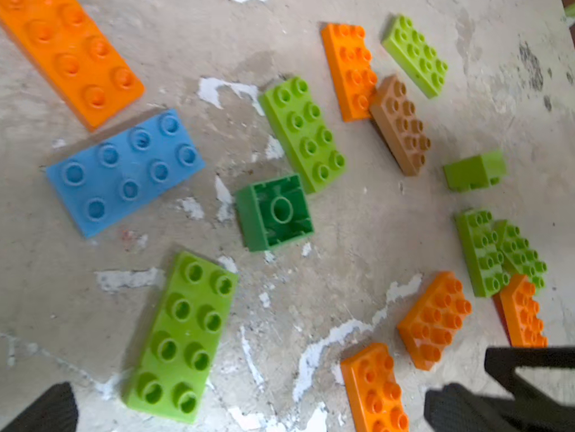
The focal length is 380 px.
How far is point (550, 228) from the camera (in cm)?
39.0
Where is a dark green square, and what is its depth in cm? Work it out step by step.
Position in the image: (274, 212)
Edges: (239, 222), (307, 204)
Size in the image = √((307 - 239)² + (222 - 204)²) = 70 px
Physical size ≈ 3.8 cm
Depth = focal length · physical size / size in the image = 380 · 3.8 / 70 = 20.6 cm
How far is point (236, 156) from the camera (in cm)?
21.0
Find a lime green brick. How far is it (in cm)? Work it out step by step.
Position in the image: (181, 337)
Edges: (151, 327), (217, 348)
Size in the image = √((217 - 151)² + (348 - 327)²) = 69 px
Physical size ≈ 3.2 cm
Depth = focal length · physical size / size in the image = 380 · 3.2 / 69 = 17.6 cm
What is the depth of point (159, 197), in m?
0.18
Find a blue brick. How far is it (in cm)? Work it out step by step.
Position in the image: (127, 172)
Edges: (64, 205), (188, 135)
Size in the image = √((188 - 64)² + (205 - 135)²) = 142 px
Physical size ≈ 6.3 cm
Depth = focal length · physical size / size in the image = 380 · 6.3 / 142 = 16.9 cm
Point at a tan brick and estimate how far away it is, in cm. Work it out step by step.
Position in the image: (401, 125)
Edges: (380, 83), (420, 170)
Size in the image = √((420 - 380)² + (170 - 83)²) = 96 px
Physical size ≈ 6.5 cm
Depth = focal length · physical size / size in the image = 380 · 6.5 / 96 = 25.7 cm
